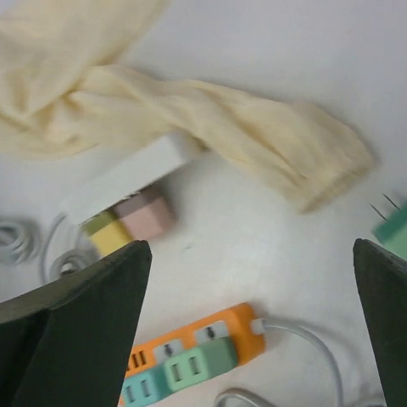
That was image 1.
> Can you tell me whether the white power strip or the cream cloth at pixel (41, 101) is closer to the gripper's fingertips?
white power strip
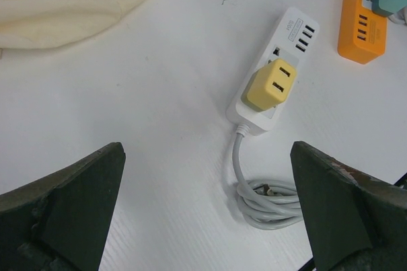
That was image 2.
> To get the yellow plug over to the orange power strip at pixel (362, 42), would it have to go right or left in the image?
right
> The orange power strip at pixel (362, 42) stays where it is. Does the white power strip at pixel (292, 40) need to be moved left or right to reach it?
right
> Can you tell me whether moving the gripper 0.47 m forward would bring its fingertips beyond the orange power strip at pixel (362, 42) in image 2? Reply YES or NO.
YES.
